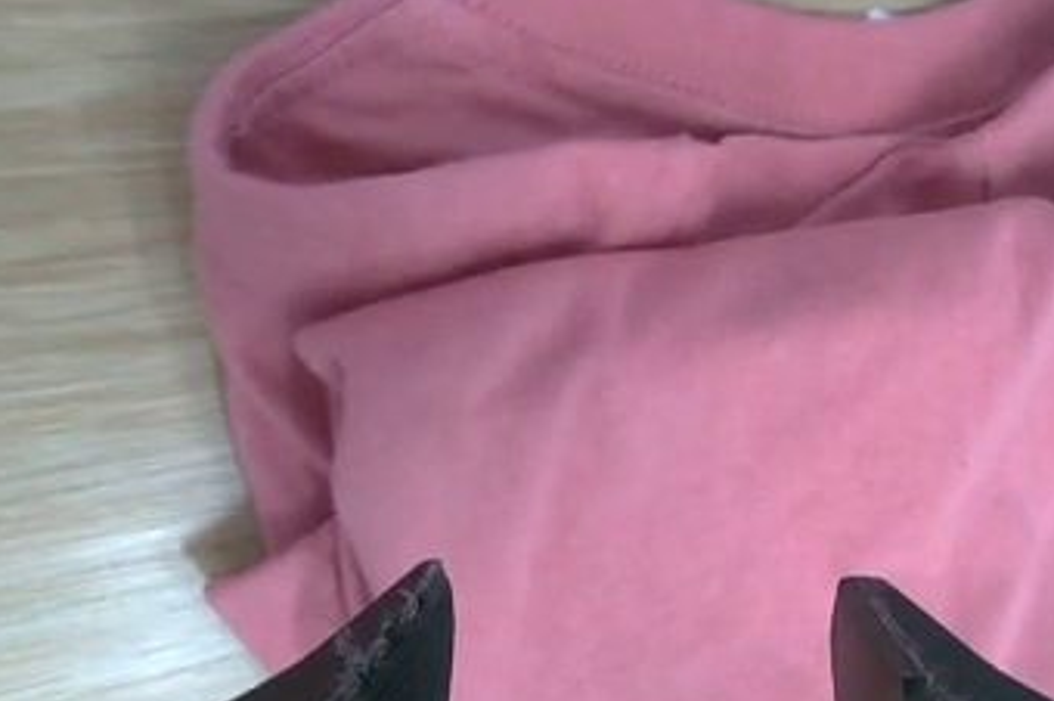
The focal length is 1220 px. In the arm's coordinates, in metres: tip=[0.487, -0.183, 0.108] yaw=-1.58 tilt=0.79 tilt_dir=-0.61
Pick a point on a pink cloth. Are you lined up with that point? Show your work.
Pink cloth: pixel (664, 302)
Going straight down, the gripper lands at: (471, 479)
Gap right in the image ≈ 0.034 m
Gap up in the image ≈ 0.027 m
Image right, in the arm's axes = (cos(yaw), sin(yaw)) = (cos(-1.58), sin(-1.58)) = (-0.009, -1.000)
Image up, in the arm's axes = (-sin(yaw), cos(yaw)) = (1.000, -0.009)
Move = gap right · image right + gap up · image up = 0.034 · (-0.009, -1.000) + 0.027 · (1.000, -0.009) = (0.027, -0.034) m
Goal = tip + move = (0.487, -0.183) + (0.027, -0.034) = (0.514, -0.217) m
Length of the move = √(0.027² + (-0.034)²) = 0.043 m
Lined up (within 0.02 m)? 0.043 ≥ 0.02, so no
